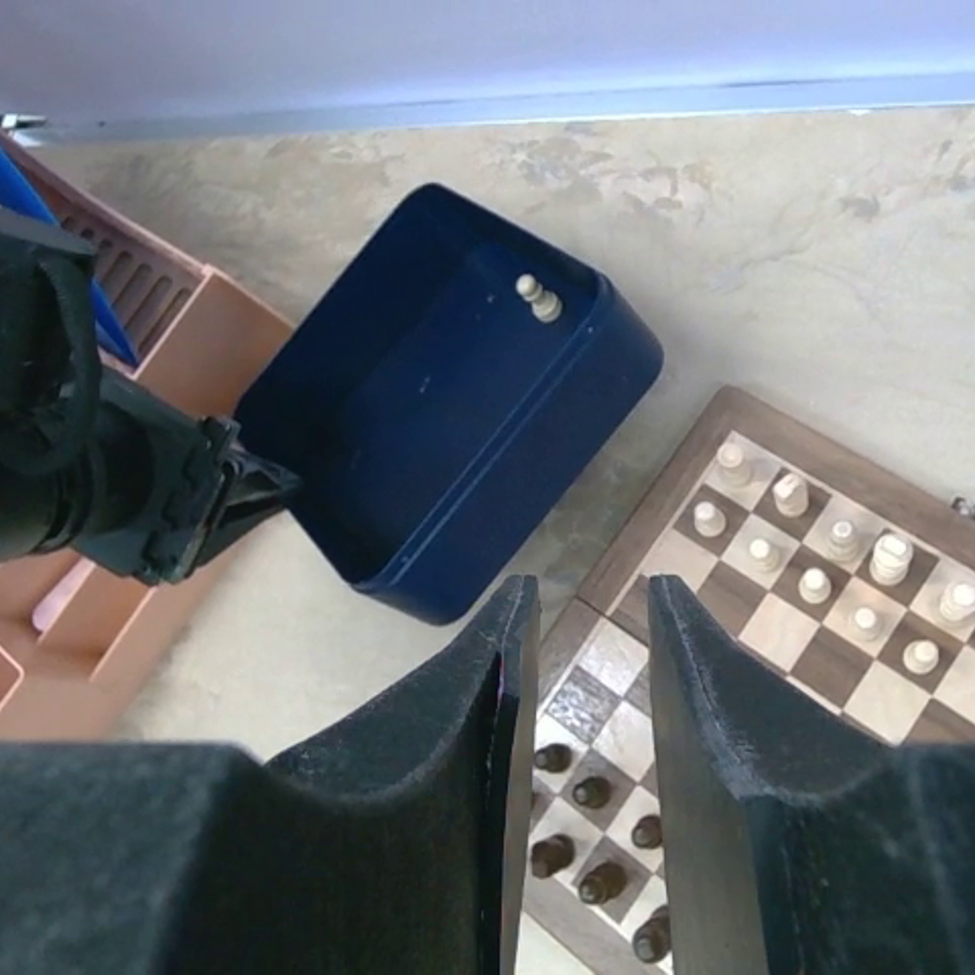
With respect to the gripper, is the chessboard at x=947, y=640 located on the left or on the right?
Right.
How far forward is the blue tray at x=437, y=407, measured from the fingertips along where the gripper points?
284mm.
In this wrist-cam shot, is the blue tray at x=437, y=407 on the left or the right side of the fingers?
Left.
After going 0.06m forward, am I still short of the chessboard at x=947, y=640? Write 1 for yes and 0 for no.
1
